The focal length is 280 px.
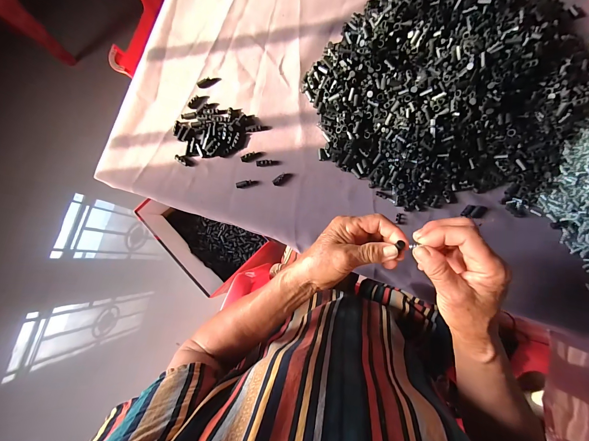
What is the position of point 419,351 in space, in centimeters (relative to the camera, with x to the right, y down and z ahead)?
(19.9, 20.9, 43.9)

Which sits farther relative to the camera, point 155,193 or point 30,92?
point 30,92

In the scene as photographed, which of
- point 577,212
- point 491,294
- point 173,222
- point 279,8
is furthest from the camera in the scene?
point 173,222

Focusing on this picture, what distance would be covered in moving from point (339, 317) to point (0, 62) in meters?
1.710

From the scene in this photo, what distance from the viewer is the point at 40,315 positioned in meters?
2.084

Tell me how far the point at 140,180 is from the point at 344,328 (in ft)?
1.278

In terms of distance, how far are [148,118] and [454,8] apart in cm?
49.0

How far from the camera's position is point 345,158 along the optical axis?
0.412 meters

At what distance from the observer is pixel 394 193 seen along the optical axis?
1.324ft

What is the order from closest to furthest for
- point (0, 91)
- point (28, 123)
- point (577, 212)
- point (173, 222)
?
point (577, 212)
point (173, 222)
point (0, 91)
point (28, 123)

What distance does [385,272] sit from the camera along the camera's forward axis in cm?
41.2

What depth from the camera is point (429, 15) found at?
1.287 ft

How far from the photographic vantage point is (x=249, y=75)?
452 millimetres

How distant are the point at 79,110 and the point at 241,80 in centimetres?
152.2

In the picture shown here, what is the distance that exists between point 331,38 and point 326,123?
14.7 centimetres

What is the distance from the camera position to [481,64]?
37.3 cm

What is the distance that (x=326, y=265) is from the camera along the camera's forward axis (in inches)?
11.31

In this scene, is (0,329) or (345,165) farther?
(0,329)

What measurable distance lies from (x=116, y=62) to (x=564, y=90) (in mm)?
995

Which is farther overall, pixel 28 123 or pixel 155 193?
pixel 28 123

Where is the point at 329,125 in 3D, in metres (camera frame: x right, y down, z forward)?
(0.053, -0.145, 0.418)

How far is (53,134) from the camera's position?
60.46 inches

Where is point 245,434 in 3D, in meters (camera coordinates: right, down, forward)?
(-0.036, 0.160, 0.206)
